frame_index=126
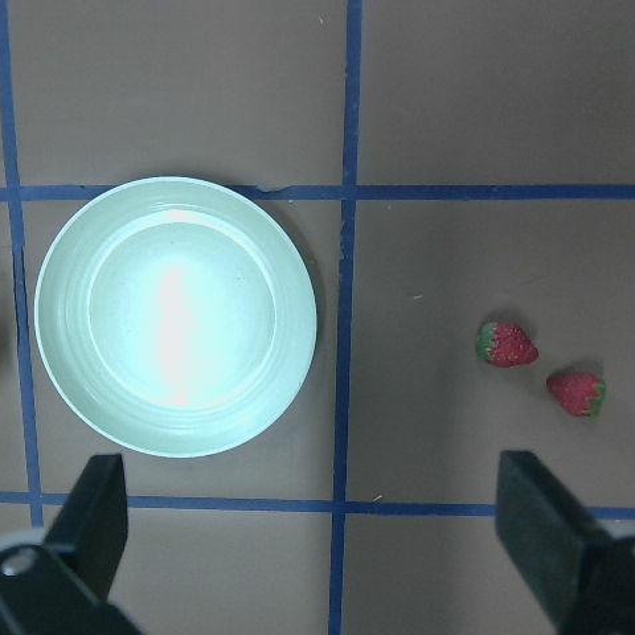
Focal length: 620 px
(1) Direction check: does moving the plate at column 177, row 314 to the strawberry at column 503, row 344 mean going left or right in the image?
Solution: right
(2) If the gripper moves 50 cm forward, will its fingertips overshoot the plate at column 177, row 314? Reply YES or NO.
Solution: YES
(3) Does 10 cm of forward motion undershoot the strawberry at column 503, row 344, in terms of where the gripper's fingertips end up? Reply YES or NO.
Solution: YES
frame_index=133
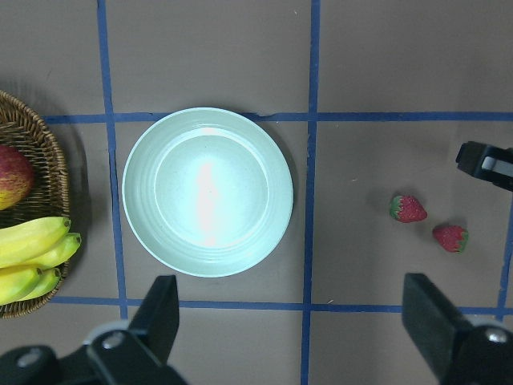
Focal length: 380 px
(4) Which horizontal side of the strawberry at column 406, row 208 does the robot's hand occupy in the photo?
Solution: left
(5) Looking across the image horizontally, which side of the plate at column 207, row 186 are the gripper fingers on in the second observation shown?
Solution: right
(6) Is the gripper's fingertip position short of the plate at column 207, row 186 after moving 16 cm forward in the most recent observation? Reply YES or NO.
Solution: YES
